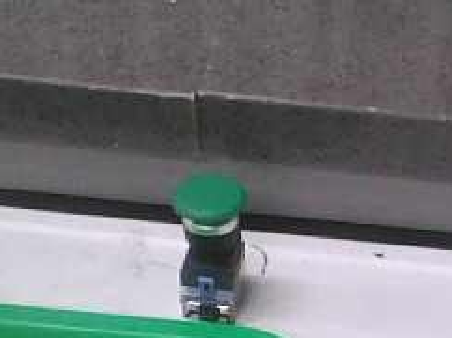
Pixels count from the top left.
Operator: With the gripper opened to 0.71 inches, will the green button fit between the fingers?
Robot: no
